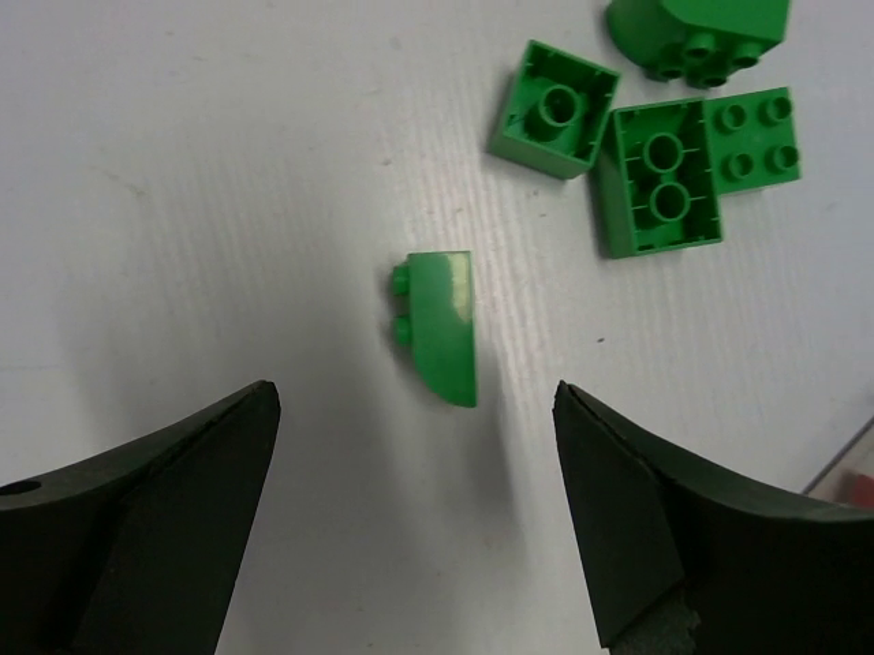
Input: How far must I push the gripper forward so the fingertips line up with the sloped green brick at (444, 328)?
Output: 2.1 centimeters
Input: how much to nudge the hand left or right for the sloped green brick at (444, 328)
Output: 0.8 centimeters right
